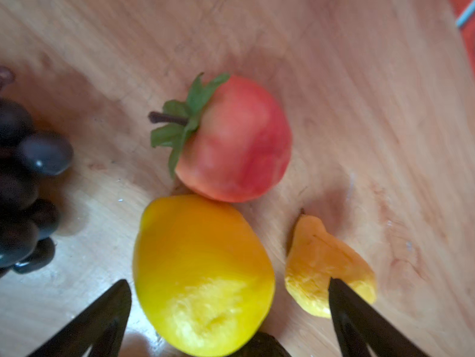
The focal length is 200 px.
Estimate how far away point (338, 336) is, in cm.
8.7
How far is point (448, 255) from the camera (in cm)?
22.2
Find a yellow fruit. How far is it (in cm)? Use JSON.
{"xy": [204, 271], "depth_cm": 8.5}
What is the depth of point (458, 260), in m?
0.228
